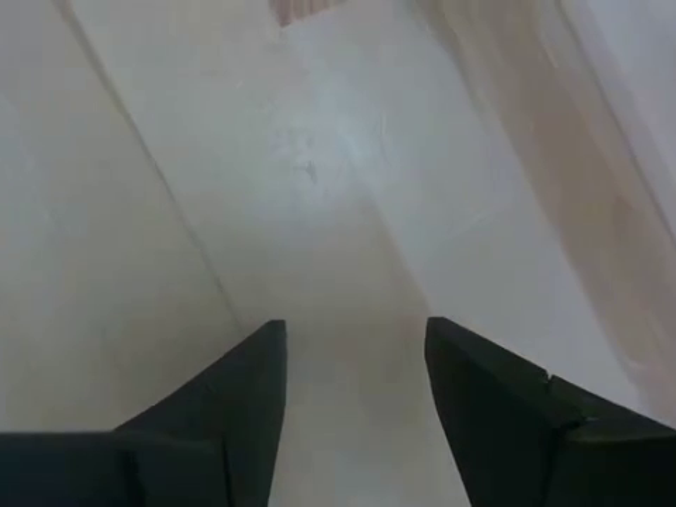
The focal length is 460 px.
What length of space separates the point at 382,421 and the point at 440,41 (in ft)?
0.330

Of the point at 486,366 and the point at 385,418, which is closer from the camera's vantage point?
the point at 486,366

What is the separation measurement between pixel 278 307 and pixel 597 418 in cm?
6.9

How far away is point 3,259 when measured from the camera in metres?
0.097

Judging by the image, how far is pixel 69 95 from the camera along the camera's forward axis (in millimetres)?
103

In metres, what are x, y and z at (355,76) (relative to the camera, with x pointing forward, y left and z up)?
(0.119, -0.004, 0.045)

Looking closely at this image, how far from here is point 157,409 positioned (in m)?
0.063

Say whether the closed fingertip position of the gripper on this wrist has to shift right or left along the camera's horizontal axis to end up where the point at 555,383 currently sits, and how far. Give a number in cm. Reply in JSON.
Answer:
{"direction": "right", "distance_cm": 3.0}

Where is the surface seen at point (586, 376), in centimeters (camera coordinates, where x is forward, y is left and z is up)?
(12.8, -6.7, -3.4)

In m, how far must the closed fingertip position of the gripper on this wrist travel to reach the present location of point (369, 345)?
0.007

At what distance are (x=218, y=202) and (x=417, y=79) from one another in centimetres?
6.1

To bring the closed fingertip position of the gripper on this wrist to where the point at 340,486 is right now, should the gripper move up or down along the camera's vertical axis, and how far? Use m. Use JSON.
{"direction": "down", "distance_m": 0.037}

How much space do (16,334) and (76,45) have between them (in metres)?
0.067

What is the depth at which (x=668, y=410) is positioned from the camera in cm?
13.4

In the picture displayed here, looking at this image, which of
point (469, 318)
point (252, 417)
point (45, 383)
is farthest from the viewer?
point (469, 318)

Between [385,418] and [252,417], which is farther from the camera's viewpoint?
[385,418]

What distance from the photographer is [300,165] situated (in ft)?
0.374

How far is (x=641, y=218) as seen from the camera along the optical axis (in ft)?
0.452

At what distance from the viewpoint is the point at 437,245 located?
0.121 metres

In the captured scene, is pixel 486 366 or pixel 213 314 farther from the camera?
pixel 213 314

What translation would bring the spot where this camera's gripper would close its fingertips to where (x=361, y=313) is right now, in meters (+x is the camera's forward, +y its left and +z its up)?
(0.005, -0.001, 0.004)

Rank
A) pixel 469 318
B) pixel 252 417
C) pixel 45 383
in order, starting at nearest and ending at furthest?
pixel 252 417 → pixel 45 383 → pixel 469 318

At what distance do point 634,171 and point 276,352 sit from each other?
118 mm

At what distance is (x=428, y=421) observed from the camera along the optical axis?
11.7 cm

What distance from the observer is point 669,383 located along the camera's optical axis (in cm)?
13.5

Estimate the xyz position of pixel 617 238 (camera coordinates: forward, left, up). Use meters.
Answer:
(0.135, -0.080, 0.004)

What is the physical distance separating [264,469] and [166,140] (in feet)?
0.248
